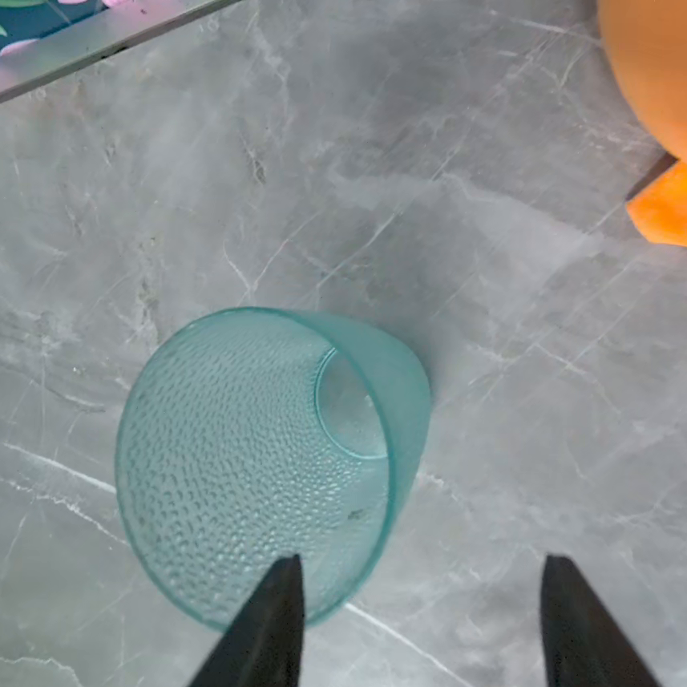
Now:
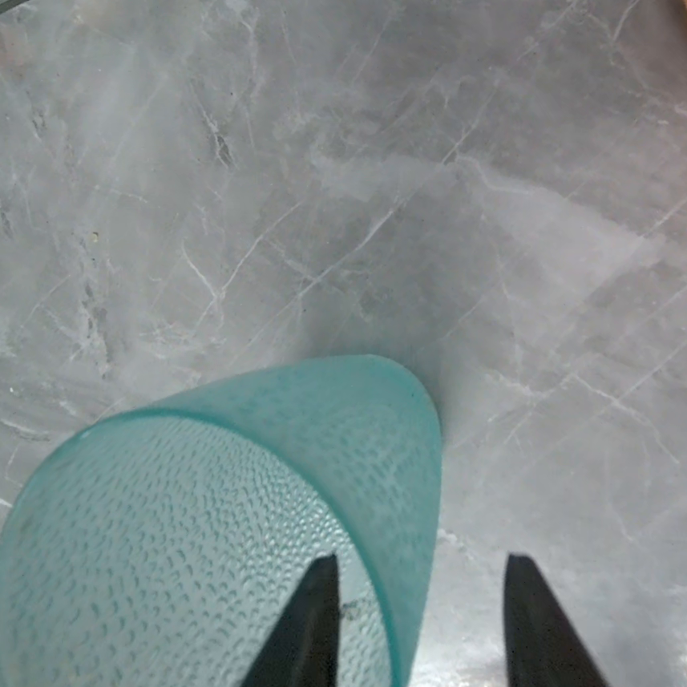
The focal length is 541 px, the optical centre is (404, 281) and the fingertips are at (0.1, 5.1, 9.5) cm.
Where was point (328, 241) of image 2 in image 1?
[341, 242]
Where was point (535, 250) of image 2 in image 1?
[505, 246]
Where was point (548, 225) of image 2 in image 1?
[515, 226]
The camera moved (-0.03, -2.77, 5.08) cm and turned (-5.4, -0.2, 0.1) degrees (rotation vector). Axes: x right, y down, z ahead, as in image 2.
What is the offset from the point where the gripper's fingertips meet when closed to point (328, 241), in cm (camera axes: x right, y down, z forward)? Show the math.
Same point in image 1: (341, 242)
Lens distortion: small
With the camera's turn undone = (341, 242) rotated by (5.4, 0.2, -0.1) degrees = (342, 190)
Shift in y = 190 - 241 = -51 px
Pixels from centre = 190 - 281 = -91 px
Depth = (focal length * move down - pixels from centre * move ahead) / shift = (541 * (-2.77) - (-91) * 5.08) / (-51) = (-1498.57 - (-462.28)) / (-51) = -1036.29 / (-51) = 20.3 cm
Right of the camera = (x - centre x) * depth / focal length = (328 - 404) * 20.3 / 541 = -2.9 cm
Down from the camera = (y - centre y) * depth / focal length = (241 - 281) * 20.3 / 541 = -1.5 cm
From the fingertips = (right, down, depth) - fingertips = (-2.9, -1.5, 20.3) - (0.1, 5.1, 9.5) = (-3.0, -6.6, 10.8) cm
Between the fingers? no
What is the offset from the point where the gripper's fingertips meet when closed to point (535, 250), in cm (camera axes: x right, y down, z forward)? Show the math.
Same point in image 1: (505, 246)
Lens distortion: small
With the camera's turn undone = (505, 246) rotated by (5.4, 0.2, -0.1) degrees = (508, 194)
Shift in y = 194 - 250 = -56 px
Pixels from centre = 194 - 281 = -87 px
Depth = (focal length * move down - pixels from centre * move ahead) / shift = (541 * (-2.77) - (-87) * 5.08) / (-56) = (-1498.57 - (-441.96)) / (-56) = -1056.61 / (-56) = 18.9 cm
Right of the camera = (x - centre x) * depth / focal length = (535 - 404) * 18.9 / 541 = 4.6 cm
Down from the camera = (y - centre y) * depth / focal length = (250 - 281) * 18.9 / 541 = -1.1 cm
From the fingertips = (right, down, depth) - fingertips = (4.6, -1.1, 18.9) - (0.1, 5.1, 9.5) = (4.5, -6.2, 9.4) cm
Between the fingers? no
